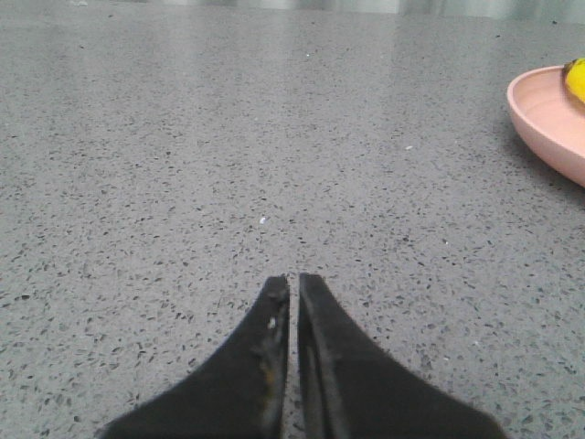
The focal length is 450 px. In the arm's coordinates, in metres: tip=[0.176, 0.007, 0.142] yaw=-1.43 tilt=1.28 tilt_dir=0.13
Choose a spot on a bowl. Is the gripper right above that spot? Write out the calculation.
Bowl: pixel (547, 114)
Going straight down, the gripper lands at: (283, 414)
Offset right in the image ≈ 0.182 m
Offset up in the image ≈ 0.218 m
Image right, in the arm's axes = (cos(yaw), sin(yaw)) = (cos(-1.43), sin(-1.43)) = (0.140, -0.990)
Image up, in the arm's axes = (-sin(yaw), cos(yaw)) = (0.990, 0.140)
Move = offset right × image right + offset up × image up = 0.182 × (0.140, -0.990) + 0.218 × (0.990, 0.140) = (0.241, -0.150) m
Goal = tip + move = (0.176, 0.007) + (0.241, -0.150) = (0.417, -0.143) m
Length of the move = √(0.241² + (-0.150)²) = 0.284 m
Lined up (within 0.02 m)? 0.284 ≥ 0.02, so no
